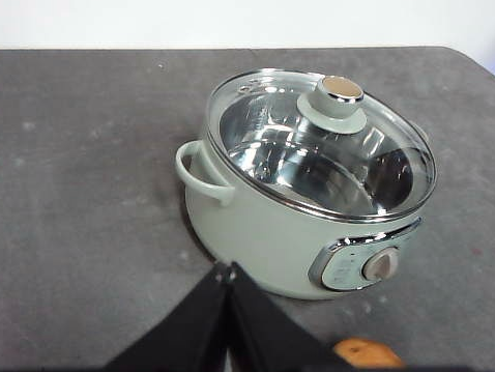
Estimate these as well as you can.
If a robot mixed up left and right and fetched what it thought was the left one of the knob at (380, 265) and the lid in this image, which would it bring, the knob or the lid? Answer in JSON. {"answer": "the knob"}
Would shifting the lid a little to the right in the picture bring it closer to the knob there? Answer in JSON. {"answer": "yes"}
